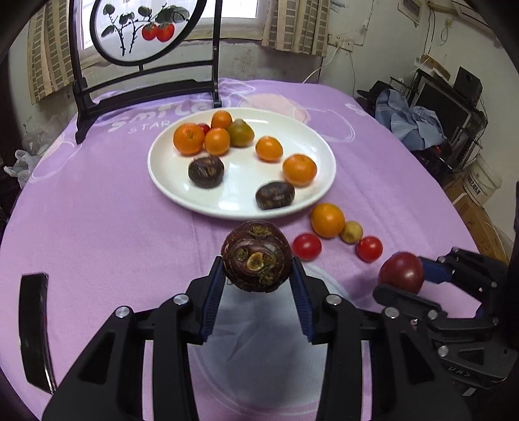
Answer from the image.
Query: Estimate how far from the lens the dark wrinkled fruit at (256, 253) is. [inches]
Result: About 4.1 in
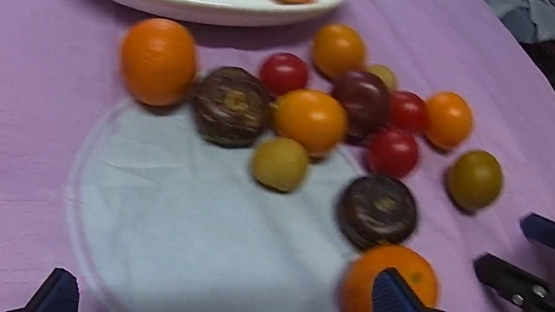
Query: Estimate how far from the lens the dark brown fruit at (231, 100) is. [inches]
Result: About 7.1 in
